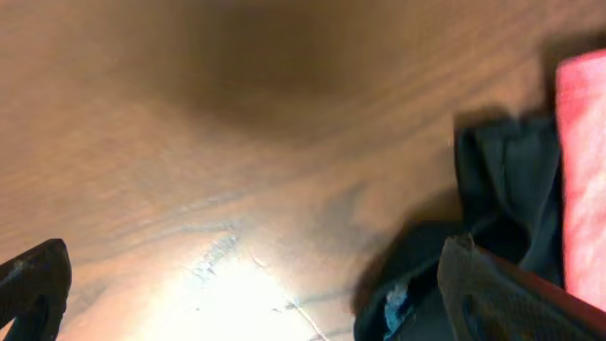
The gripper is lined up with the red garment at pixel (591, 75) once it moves 184mm right and 14mm up.
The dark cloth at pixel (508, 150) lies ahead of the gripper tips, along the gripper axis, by 115mm.
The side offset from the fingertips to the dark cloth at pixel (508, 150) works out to 143mm right.
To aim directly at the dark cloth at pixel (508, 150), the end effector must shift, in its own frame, down.
